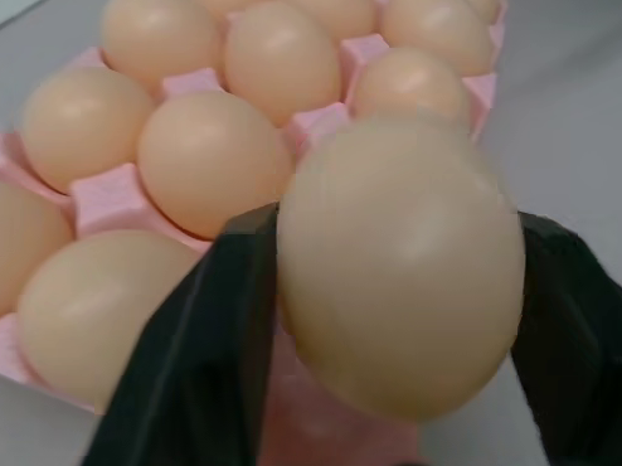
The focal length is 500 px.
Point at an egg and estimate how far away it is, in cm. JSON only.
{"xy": [399, 262], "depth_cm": 7.1}
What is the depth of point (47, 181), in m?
0.132
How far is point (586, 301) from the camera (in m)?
0.070
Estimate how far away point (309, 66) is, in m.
0.154
